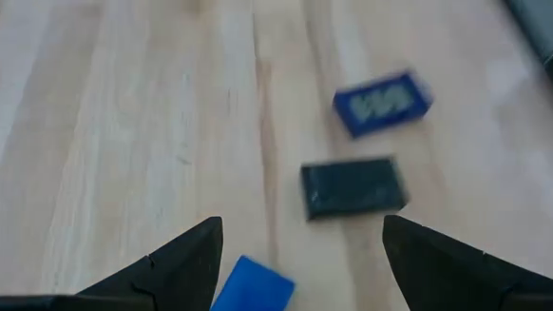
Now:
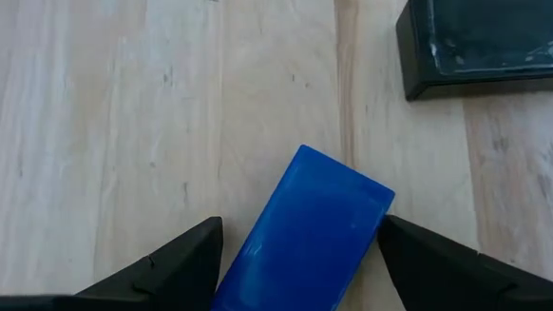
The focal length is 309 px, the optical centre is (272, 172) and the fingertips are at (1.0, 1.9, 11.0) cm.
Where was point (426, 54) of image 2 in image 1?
[309, 199]
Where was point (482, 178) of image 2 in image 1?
[356, 269]
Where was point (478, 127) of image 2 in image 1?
[352, 236]
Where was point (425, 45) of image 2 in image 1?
[311, 193]
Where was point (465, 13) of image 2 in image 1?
[328, 178]
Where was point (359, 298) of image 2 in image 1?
out of view
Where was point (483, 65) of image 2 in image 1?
[341, 204]
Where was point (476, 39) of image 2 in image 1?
[337, 191]
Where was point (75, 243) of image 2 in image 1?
out of view
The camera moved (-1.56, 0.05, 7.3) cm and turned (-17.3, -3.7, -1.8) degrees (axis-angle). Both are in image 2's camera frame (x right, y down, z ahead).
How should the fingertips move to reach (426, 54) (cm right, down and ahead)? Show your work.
Same point in image 1: (309, 199)
Lens distortion: small
With the camera's turn undone = (309, 199) rotated by (17.3, 3.7, 1.8) degrees = (331, 106)
Shift in x = 331 - 426 = -95 px
Pixels from centre = 331 - 272 = 59 px
Depth = (focal length * move right - pixels from centre * move ahead) / shift = (309 * (-1.56) - 59 * 7.3) / (-95) = (-482.04 - 430.7) / (-95) = -912.74 / (-95) = 9.6 cm
Right of the camera = (x - centre x) * depth / focal length = (426 - 272) * 9.6 / 309 = 4.8 cm
Down from the camera = (y - centre y) * depth / focal length = (54 - 172) * 9.6 / 309 = -3.7 cm
Offset = (right, down, depth) - fingertips = (4.8, -3.7, 9.6) - (1.0, 1.9, 11.0) = (3.8, -5.6, -1.4) cm
Would the fingertips close on that exact spot? no
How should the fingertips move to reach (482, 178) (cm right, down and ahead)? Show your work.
Same point in image 1: (356, 269)
Lens distortion: small
With the camera's turn undone = (356, 269) rotated by (17.3, 3.7, 1.8) degrees = (372, 176)
Shift in x = 372 - 482 = -110 px
Pixels from centre = 372 - 272 = 100 px
Depth = (focal length * move right - pixels from centre * move ahead) / shift = (309 * (-1.56) - 100 * 7.3) / (-110) = (-482.04 - 730) / (-110) = -1212.04 / (-110) = 11.0 cm
Right of the camera = (x - centre x) * depth / focal length = (482 - 272) * 11.0 / 309 = 7.5 cm
Down from the camera = (y - centre y) * depth / focal length = (178 - 172) * 11.0 / 309 = 0.2 cm
Offset = (right, down, depth) - fingertips = (7.5, 0.2, 11.0) - (1.0, 1.9, 11.0) = (6.5, -1.7, 0.0) cm
Would the fingertips close on that exact spot? no
